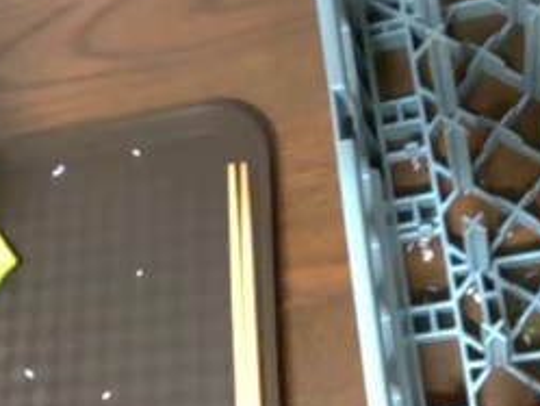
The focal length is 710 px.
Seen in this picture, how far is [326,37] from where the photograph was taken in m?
0.377

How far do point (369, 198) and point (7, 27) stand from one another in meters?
0.383

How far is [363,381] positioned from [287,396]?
0.047 metres

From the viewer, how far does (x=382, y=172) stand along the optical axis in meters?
0.433

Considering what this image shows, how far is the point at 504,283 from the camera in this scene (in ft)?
1.250

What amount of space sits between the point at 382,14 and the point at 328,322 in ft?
0.685

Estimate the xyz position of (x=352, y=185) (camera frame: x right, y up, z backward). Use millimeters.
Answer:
(41, 8, -341)

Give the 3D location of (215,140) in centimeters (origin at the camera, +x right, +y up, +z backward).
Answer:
(-3.6, 4.2, -49.1)

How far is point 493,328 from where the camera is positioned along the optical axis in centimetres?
30.6

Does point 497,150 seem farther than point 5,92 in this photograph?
No

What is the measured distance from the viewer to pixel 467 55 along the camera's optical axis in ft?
1.446

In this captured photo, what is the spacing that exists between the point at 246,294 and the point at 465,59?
0.664ft

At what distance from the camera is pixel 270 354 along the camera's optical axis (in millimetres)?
423

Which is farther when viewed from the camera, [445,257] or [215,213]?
[215,213]

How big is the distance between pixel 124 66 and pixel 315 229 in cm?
20.6

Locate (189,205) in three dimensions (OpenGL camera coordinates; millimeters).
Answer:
(-52, -2, -479)

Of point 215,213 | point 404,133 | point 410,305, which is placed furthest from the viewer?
point 215,213

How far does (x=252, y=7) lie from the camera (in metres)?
0.528

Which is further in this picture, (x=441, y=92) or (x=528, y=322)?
(x=441, y=92)

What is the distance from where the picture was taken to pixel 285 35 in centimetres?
51.0

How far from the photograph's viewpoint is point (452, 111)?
1.408 feet

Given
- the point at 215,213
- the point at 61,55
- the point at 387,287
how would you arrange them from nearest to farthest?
the point at 387,287 < the point at 215,213 < the point at 61,55
